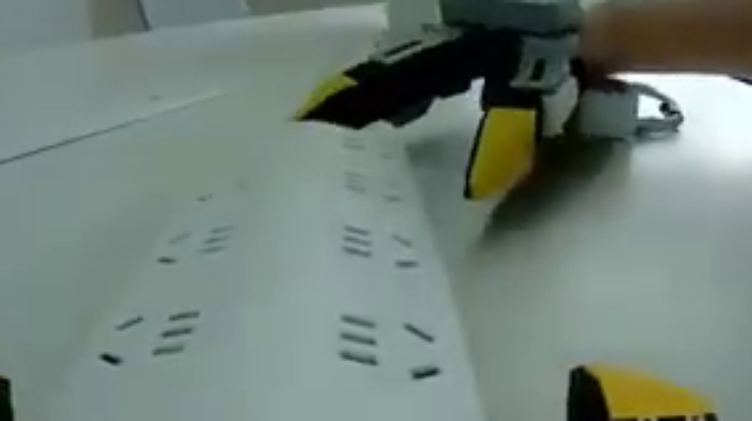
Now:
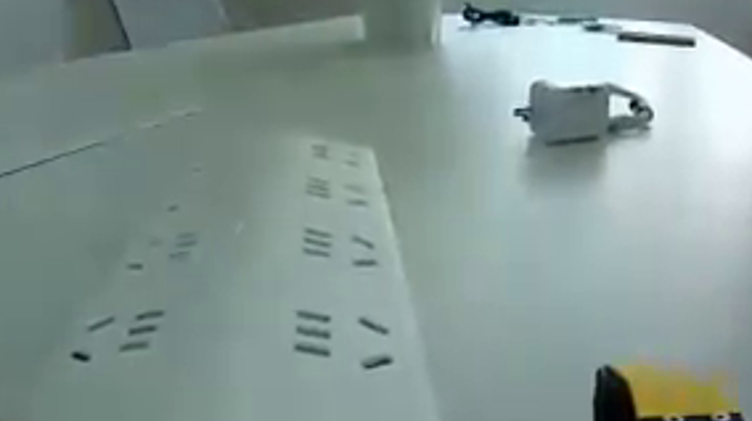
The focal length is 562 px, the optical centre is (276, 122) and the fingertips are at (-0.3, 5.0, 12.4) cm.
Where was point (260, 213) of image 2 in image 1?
[297, 207]
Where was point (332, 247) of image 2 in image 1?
[372, 246]
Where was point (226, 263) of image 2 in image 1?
[263, 261]
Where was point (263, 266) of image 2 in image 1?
[302, 265]
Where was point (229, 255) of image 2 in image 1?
[266, 252]
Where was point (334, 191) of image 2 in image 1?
[372, 187]
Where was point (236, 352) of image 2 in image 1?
[277, 359]
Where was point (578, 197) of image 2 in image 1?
[612, 199]
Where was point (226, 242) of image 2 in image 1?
[262, 238]
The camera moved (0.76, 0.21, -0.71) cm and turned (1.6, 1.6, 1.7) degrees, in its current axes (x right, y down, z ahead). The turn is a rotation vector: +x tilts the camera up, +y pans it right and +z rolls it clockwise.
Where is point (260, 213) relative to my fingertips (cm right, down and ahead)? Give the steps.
Match in image 1: (297, 207)
Lens distortion: small
Without the rotation = (297, 207) rotated by (-1.6, -1.6, -1.7) degrees = (284, 223)
Shift in x = 284 − 260 = 24 px
Pixels from centre = 284 − 276 = 8 px
Depth = (focal length × move right − pixels from centre × move ahead) / shift = (562 × 0.76 − 8 × (-0.71)) / 24 = (427.12 − (-5.68)) / 24 = 432.8 / 24 = 18.0 cm
Right of the camera = (x − centre x) × depth / focal length = (260 − 276) × 18.0 / 562 = -0.5 cm
Down from the camera = (y − centre y) × depth / focal length = (213 − 122) × 18.0 / 562 = 2.9 cm
From the fingertips = (right, down, depth) − fingertips = (-0.5, 2.9, 18.0) − (-0.3, 5.0, 12.4) = (-0.2, -2.1, 5.6) cm
If I closed now, would that point be between the fingertips? no
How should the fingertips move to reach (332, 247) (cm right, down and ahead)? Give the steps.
Match in image 1: (372, 246)
Lens distortion: too large to triangulate
Estimated depth ≈ 15.5 cm
Right of the camera = (x − centre x) × depth / focal length = (332 − 276) × 15.5 / 562 = 1.5 cm
Down from the camera = (y − centre y) × depth / focal length = (247 − 122) × 15.5 / 562 = 3.4 cm
From the fingertips = (right, down, depth) − fingertips = (1.5, 3.4, 15.5) − (-0.3, 5.0, 12.4) = (1.8, -1.6, 3.1) cm
If I closed now, would that point be between the fingertips? no
